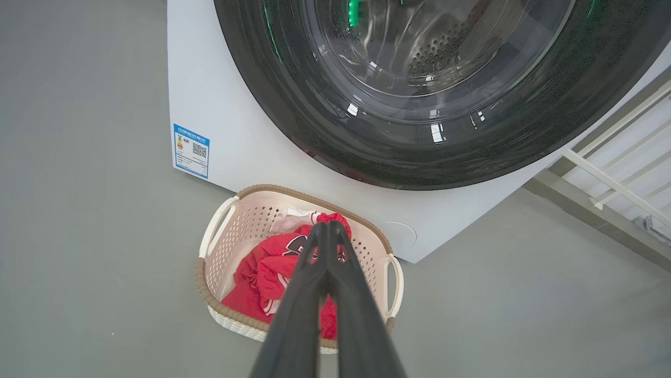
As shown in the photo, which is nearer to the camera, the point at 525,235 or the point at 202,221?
the point at 202,221

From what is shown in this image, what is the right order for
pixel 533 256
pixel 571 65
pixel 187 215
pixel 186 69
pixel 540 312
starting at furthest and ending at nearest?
pixel 533 256, pixel 540 312, pixel 187 215, pixel 186 69, pixel 571 65

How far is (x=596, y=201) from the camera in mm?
972

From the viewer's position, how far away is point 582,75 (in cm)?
25.8

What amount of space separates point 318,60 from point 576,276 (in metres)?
1.130

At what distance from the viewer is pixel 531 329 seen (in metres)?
0.618

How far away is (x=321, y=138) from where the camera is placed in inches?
14.24

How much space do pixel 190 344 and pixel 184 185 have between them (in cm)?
28.9

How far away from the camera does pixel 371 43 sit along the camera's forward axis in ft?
1.040

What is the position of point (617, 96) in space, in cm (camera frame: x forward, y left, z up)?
(25.3, -29.9, 9.0)

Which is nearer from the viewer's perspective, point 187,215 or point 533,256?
point 187,215

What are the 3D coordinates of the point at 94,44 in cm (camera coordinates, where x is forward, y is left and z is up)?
(58.6, 57.6, 33.1)

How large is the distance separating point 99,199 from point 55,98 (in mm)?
260

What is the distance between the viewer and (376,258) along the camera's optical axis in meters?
0.451

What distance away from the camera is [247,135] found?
41.5 centimetres

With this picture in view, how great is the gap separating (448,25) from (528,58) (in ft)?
0.312

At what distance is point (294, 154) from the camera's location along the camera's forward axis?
42.6 centimetres

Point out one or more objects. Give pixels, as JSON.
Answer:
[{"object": "white wall", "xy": [641, 134]}]
